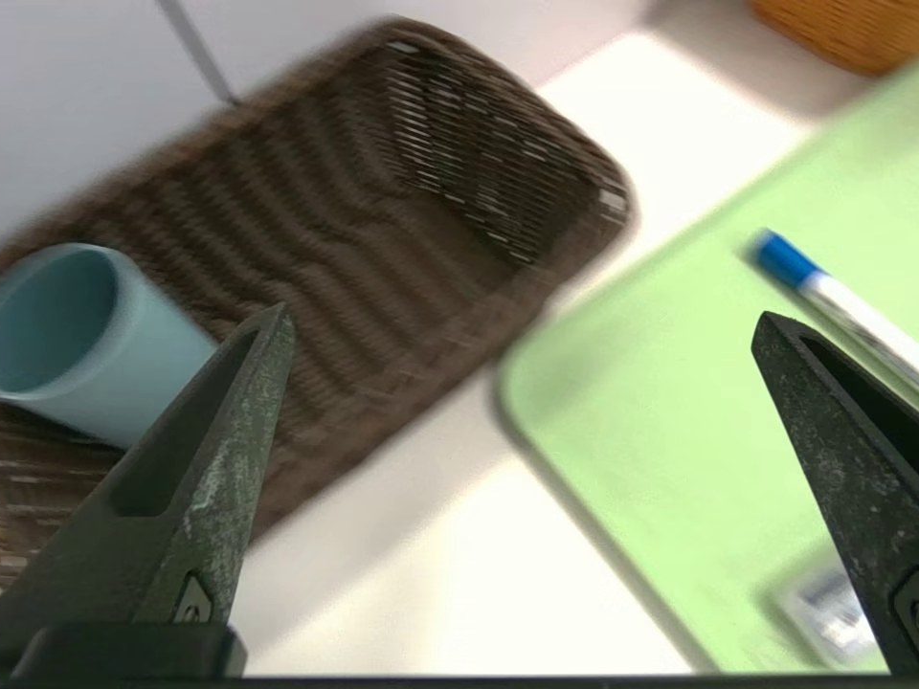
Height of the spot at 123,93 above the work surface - 14 cm
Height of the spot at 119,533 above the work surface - 24 cm
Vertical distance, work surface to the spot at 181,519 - 24 cm
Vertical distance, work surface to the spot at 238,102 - 11 cm
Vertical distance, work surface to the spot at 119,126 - 13 cm
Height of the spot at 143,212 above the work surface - 9 cm
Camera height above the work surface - 30 cm
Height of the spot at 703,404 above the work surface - 0 cm
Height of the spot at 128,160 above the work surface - 11 cm
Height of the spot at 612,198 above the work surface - 10 cm
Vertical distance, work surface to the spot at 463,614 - 0 cm
